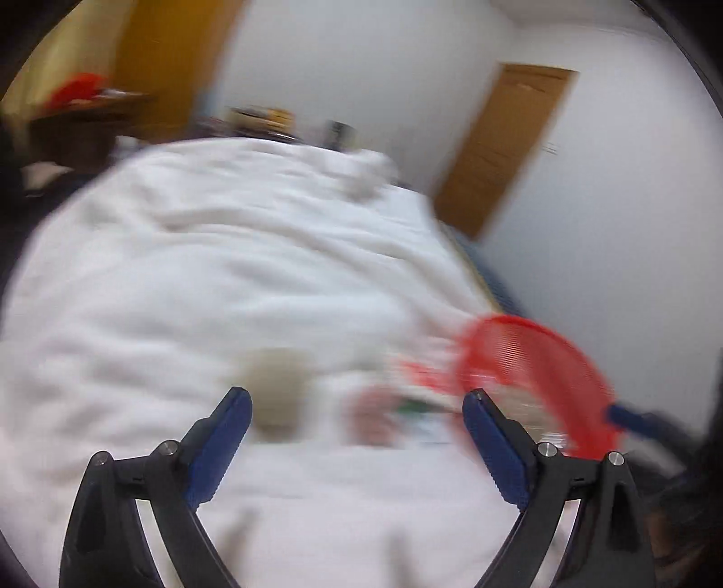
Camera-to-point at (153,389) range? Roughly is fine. The point at (153,389) sits about 0.16 m away.
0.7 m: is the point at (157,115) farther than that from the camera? Yes.
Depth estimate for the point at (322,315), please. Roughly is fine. It's 0.30 m away.
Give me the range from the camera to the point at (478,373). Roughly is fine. Its depth is about 0.36 m.
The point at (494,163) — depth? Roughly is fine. 1.79 m or so.
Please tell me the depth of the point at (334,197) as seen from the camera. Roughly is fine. I'd estimate 0.64 m.
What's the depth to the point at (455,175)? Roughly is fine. Approximately 2.24 m.
